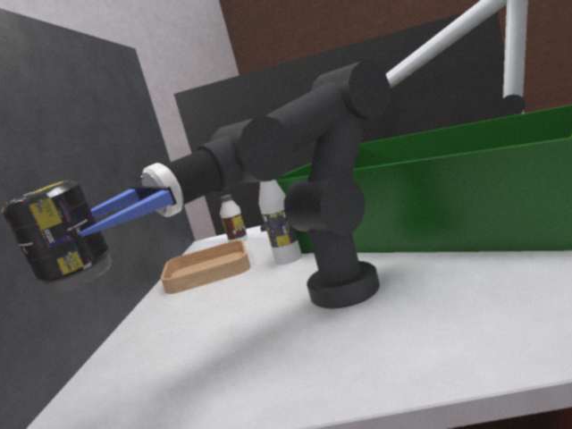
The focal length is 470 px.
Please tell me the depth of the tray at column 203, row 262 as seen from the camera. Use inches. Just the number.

46.5

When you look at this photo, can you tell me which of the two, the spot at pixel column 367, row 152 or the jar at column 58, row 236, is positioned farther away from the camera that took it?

spot at pixel column 367, row 152

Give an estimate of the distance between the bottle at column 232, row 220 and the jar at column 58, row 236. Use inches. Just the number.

30.5

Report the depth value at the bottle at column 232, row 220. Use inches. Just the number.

49.8

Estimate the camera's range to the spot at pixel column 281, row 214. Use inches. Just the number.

38.7

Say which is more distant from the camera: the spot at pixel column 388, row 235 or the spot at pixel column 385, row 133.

spot at pixel column 385, row 133

